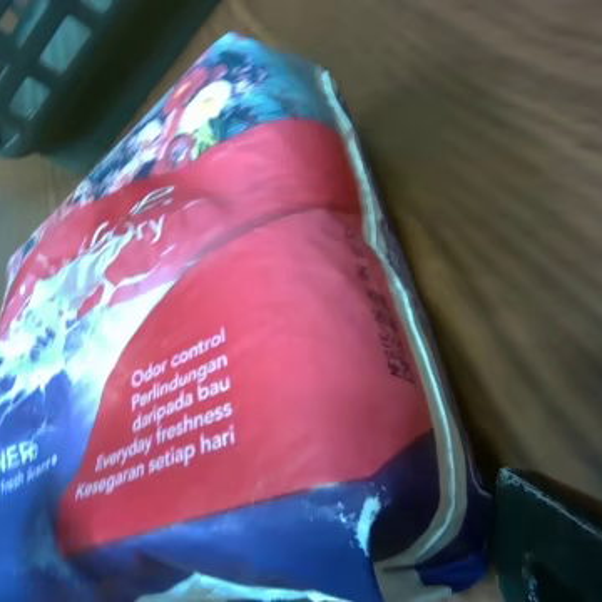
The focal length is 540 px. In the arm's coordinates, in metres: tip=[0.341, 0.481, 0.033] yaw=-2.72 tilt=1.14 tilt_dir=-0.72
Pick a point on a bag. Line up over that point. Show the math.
Bag: at (214, 450)
Spot straight below the gripper: (221, 497)
Error right in the image: about 0.001 m
Error up in the image: about 0.009 m
Image right, in the arm's axes = (cos(yaw), sin(yaw)) = (cos(-2.72), sin(-2.72)) = (-0.912, -0.409)
Image up, in the arm's axes = (-sin(yaw), cos(yaw)) = (0.409, -0.912)
Move = error right * image right + error up * image up = 0.001 * (-0.912, -0.409) + 0.009 * (0.409, -0.912) = (0.003, -0.009) m
Target = tip + move = (0.341, 0.481) + (0.003, -0.009) = (0.344, 0.472) m
Distance to move = sqrt(0.003^2 + (-0.009)^2) = 0.009 m
Lined up to begin with (within 0.02 m)? 0.009 < 0.02, so yes
